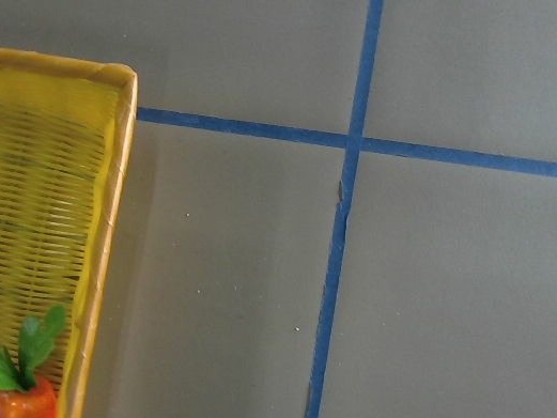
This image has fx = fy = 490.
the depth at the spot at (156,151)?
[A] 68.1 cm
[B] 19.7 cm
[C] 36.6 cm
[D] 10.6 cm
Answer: [C]
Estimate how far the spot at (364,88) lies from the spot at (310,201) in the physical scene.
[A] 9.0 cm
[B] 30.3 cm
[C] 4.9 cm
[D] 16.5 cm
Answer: [A]
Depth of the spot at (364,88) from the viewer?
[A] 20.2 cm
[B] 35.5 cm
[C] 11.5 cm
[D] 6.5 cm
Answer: [B]
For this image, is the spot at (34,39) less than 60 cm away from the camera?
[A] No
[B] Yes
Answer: [B]
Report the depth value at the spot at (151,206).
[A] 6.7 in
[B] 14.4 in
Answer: [B]
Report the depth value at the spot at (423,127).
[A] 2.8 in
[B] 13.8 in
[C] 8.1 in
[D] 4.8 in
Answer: [B]
